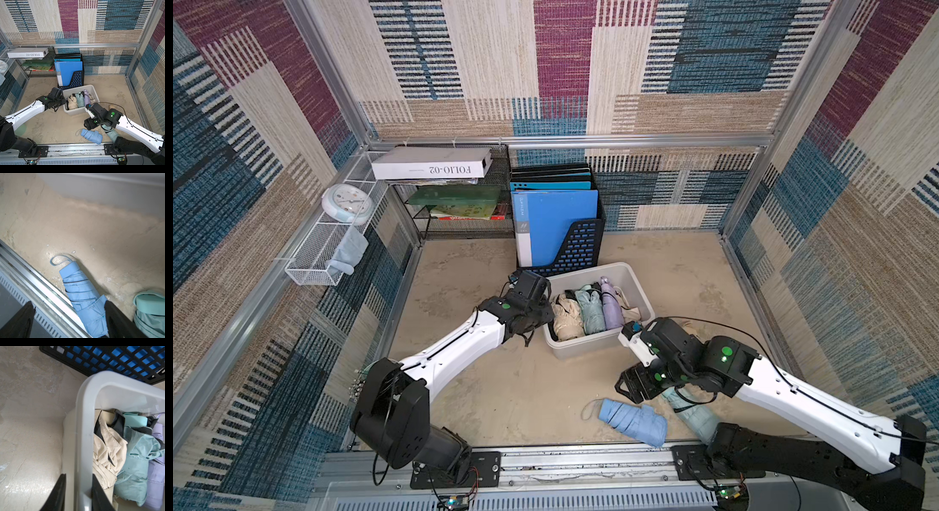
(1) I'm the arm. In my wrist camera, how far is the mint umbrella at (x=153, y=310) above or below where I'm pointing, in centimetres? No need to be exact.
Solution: down by 8 cm
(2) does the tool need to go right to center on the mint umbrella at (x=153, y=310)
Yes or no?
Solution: yes
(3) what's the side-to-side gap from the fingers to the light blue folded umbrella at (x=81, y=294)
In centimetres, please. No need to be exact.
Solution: right by 3 cm
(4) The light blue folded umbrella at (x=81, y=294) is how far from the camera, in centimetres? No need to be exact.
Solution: 21 cm
